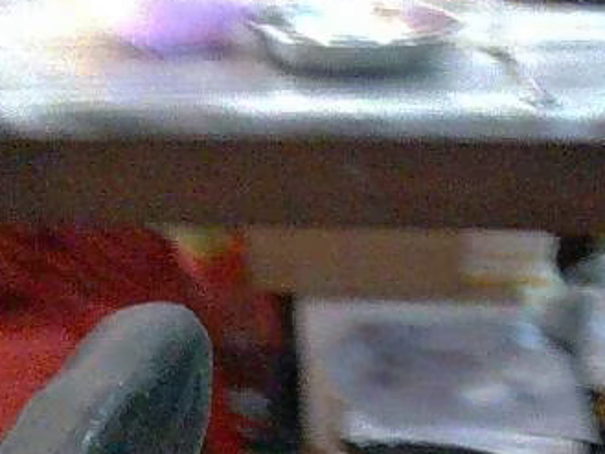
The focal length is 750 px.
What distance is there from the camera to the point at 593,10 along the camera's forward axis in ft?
2.42

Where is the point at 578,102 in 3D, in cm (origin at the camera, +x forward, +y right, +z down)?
(44.8, 16.8, -7.7)

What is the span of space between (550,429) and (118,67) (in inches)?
24.56

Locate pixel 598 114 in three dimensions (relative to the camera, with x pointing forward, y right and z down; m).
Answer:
(0.429, 0.174, -0.066)

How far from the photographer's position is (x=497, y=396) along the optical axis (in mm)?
894

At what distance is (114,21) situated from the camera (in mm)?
530

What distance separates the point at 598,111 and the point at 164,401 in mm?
409

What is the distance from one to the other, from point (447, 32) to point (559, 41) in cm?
14.0

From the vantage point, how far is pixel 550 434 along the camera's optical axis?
836 mm

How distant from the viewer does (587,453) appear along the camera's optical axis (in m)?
0.83

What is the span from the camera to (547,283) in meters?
0.99

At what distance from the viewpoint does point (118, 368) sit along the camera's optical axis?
0.265 feet

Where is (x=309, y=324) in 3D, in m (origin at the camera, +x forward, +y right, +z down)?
(1.031, 0.011, 0.136)

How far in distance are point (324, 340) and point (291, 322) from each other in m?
0.07

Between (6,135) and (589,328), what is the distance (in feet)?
2.42

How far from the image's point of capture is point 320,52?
0.49m

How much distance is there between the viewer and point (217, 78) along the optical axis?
49.7cm

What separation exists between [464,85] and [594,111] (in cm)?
8.7
